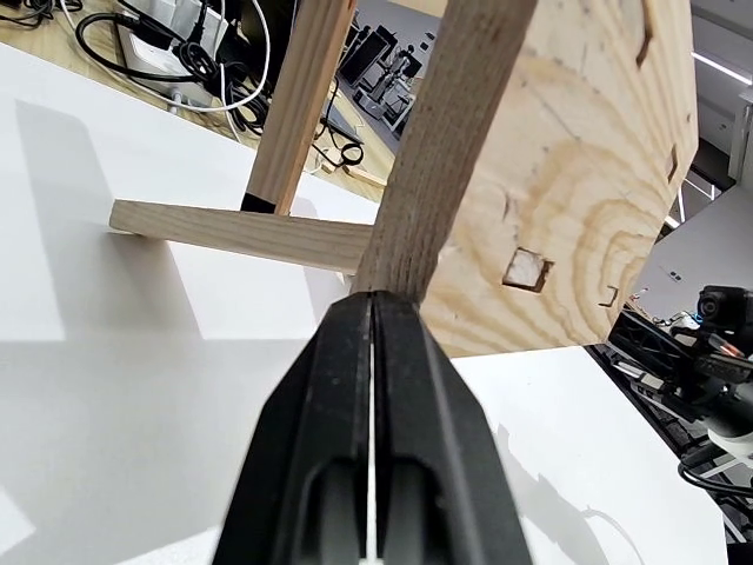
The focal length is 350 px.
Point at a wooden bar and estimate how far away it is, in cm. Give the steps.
Pixel: (235, 233)
Opposite edges: (237, 252), (242, 212)
Apparent size = √((242 - 237)² + (252 - 212)²) = 40 px
Actual size ≈ 1.7 cm
Depth = focal length × actual size / apparent size = 350 × 1.7 / 40 = 14.9 cm
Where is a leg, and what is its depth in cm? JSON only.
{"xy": [454, 143], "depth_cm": 9.0}
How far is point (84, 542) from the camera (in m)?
0.125
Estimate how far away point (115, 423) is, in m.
0.156
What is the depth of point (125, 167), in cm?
26.6
